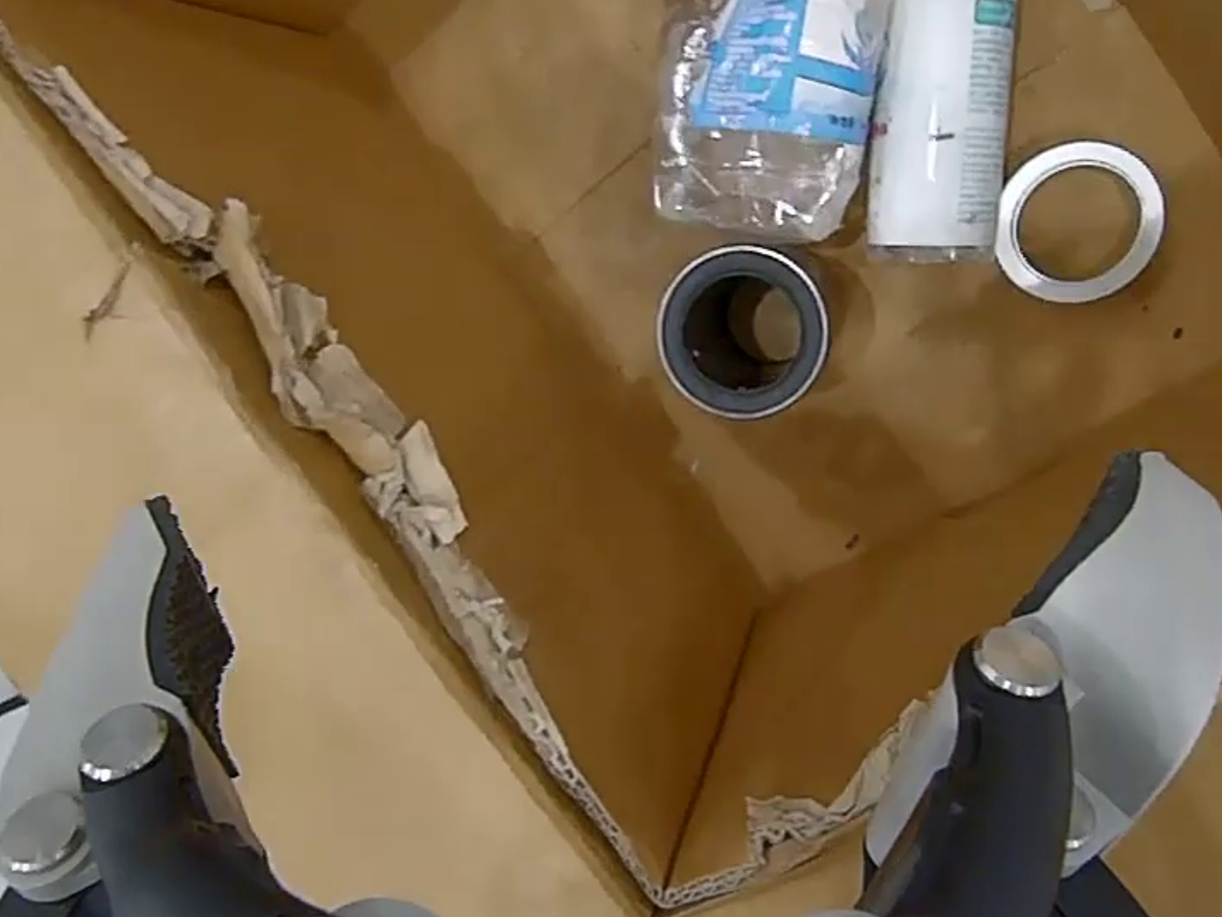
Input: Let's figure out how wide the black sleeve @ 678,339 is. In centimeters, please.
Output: 5.1
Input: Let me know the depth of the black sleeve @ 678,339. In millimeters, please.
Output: 248
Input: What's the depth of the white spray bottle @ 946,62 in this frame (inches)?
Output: 9.2
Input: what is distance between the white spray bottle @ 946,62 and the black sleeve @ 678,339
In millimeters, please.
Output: 112
